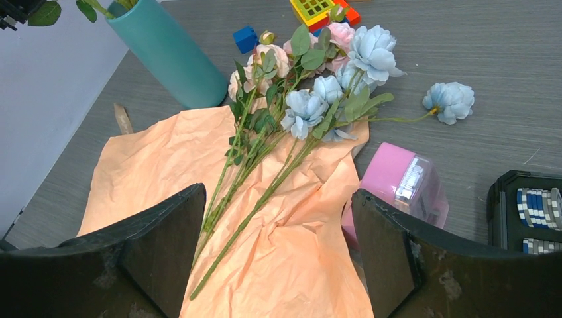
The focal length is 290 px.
To reach the vase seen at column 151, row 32 from the image centre, should the gripper move away from or towards the image's left edge? Answer in JSON.
Answer:
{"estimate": "towards"}
Turning the image 90 degrees counterclockwise, in which half would the pink box seen at column 401, row 178 land, bottom or top? Answer in JSON.
Answer:
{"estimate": "top"}
